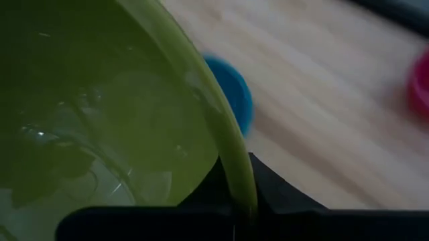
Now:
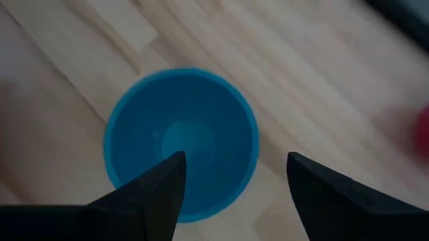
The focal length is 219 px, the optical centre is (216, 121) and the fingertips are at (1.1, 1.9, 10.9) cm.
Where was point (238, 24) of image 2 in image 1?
[235, 28]
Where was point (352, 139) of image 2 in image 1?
[353, 113]
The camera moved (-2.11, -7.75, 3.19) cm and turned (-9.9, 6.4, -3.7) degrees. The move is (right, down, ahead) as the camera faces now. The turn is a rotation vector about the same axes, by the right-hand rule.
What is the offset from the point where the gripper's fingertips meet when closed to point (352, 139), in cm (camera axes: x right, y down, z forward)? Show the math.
In image 1: (353, 113)
Lens distortion: small
Corrected for the turn = (353, 113) rotated by (9.9, -6.4, 3.7) degrees = (324, 84)
Disparity in y = 84 − 139 = -55 px
Pixels from centre = 84 − 121 = -37 px
Depth = (focal length × move down − pixels from centre × move ahead) ÷ disparity = (219 × (-7.75) − (-37) × 3.19) ÷ (-55) = (-1697.25 − (-118.03)) ÷ (-55) = -1579.22 ÷ (-55) = 28.7 cm
Right of the camera ≈ 18.1 cm
Down from the camera ≈ 2.4 cm
From the fingertips = (right, down, depth) − fingertips = (18.1, 2.4, 28.7) − (1.1, 1.9, 10.9) = (17.0, 0.5, 17.8) cm
Would the fingertips close on that exact spot? no
